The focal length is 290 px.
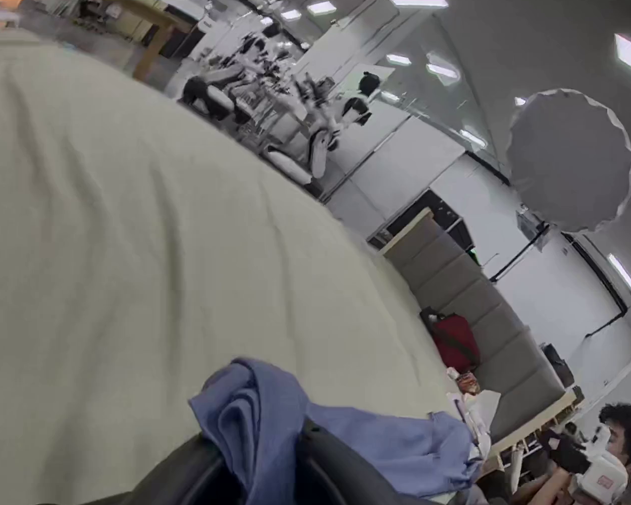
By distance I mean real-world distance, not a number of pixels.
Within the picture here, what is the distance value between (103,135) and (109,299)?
308 millimetres

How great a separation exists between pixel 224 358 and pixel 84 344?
0.118 metres

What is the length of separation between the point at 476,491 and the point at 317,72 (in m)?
6.254

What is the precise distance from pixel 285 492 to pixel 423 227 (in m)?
1.567

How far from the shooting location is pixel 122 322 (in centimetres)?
16.5

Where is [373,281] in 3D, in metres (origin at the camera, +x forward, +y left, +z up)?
(0.916, -0.189, -0.091)

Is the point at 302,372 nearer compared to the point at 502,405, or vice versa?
the point at 302,372

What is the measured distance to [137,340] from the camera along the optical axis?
166mm

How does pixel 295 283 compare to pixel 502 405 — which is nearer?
pixel 295 283

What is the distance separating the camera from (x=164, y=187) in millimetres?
348

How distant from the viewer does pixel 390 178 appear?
3259 millimetres

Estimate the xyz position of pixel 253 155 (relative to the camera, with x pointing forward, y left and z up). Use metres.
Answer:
(0.984, 0.214, 0.354)

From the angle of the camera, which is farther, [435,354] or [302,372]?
[435,354]

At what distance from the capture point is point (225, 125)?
11.739 feet

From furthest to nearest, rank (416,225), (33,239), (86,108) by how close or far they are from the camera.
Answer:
1. (416,225)
2. (86,108)
3. (33,239)

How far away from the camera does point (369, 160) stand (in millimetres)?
3568

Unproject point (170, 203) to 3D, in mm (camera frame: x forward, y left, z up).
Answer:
(330, 182, 67)

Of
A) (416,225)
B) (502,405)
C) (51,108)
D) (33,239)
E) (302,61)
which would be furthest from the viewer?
(302,61)

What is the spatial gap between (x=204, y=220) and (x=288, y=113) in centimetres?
366.6

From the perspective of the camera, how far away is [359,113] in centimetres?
241.6

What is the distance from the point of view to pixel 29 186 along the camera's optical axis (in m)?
0.163

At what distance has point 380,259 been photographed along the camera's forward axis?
1.397m

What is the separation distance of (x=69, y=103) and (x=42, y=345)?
442 millimetres
